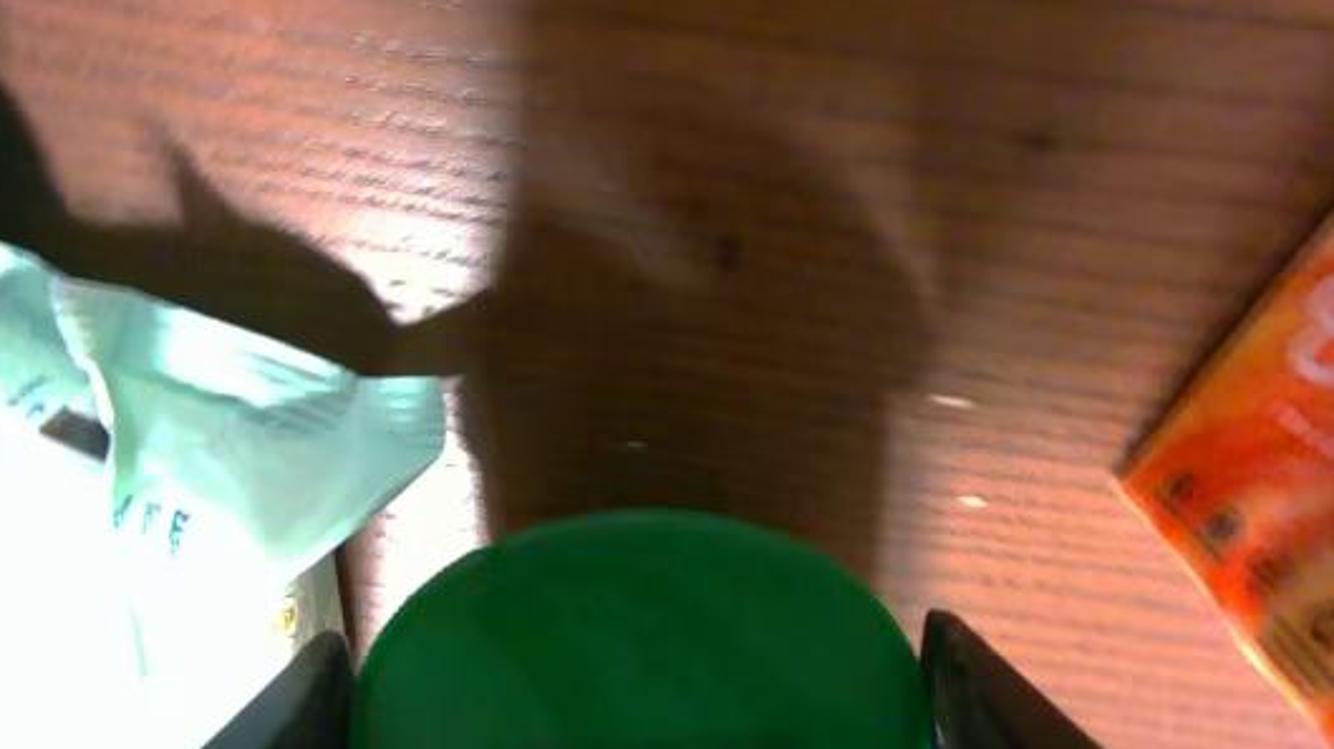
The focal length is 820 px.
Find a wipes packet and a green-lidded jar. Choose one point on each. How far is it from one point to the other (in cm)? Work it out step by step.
Wipes packet: at (1279, 475), depth ≈ 9.2 cm
Green-lidded jar: at (641, 697), depth ≈ 7.9 cm
Offset across the image ≈ 7.6 cm
Depth offset = 9.2 - 7.9 = 1.3 cm
Total distance = √(offset across the image² + depth offset²) = √(7.6² + 1.3²) = 7.7 cm
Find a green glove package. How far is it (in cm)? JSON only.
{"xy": [104, 462], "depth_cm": 9.2}
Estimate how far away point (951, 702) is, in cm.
7.7
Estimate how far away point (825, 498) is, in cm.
12.2
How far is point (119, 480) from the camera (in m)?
0.091
